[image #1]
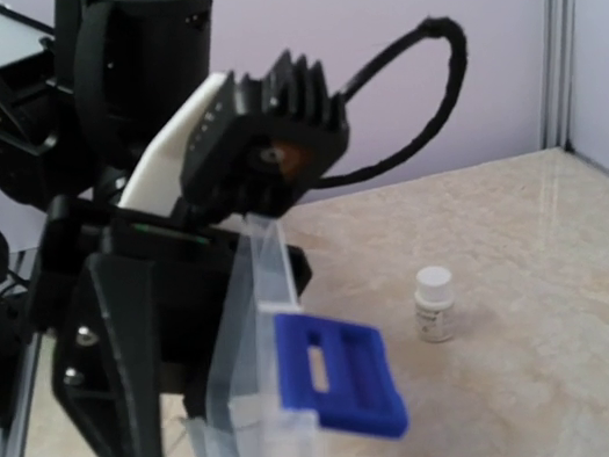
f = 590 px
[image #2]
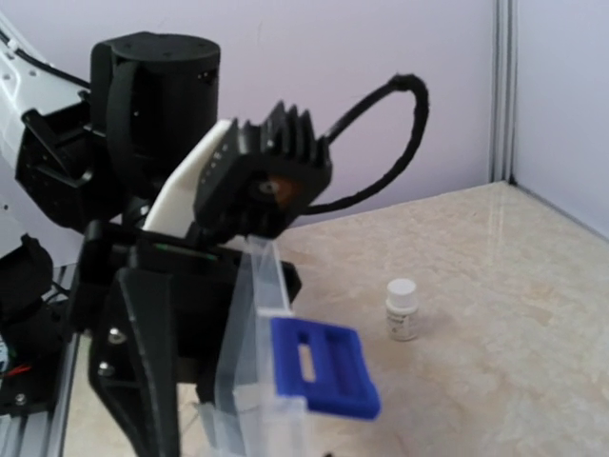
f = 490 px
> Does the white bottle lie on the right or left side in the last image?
Right.
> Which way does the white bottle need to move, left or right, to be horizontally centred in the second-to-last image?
Left.
